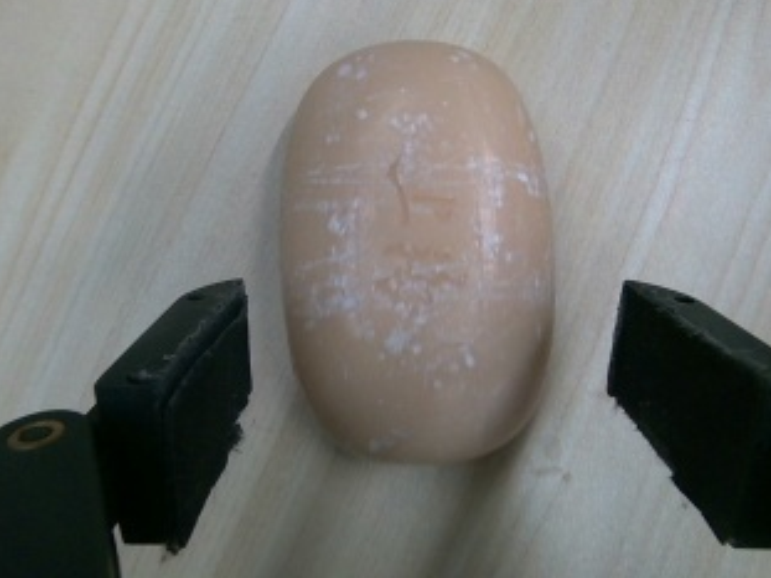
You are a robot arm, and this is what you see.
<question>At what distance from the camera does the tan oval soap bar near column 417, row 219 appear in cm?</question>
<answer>about 10.6 cm</answer>
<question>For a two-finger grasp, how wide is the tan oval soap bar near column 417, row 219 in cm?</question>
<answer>about 5.6 cm</answer>
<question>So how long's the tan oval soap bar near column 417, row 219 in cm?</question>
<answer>about 8.8 cm</answer>
